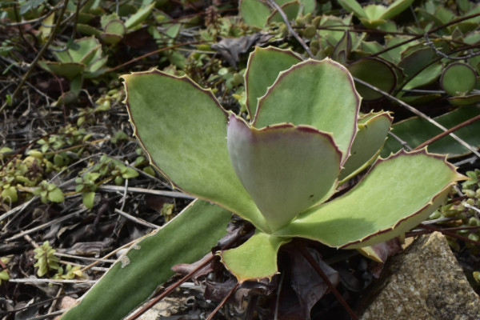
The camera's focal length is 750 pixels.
1. What is the longest dimension of the leaf with red margin at 380,202?
The span of the leaf with red margin at 380,202 along its longest direction is 0.090 metres.
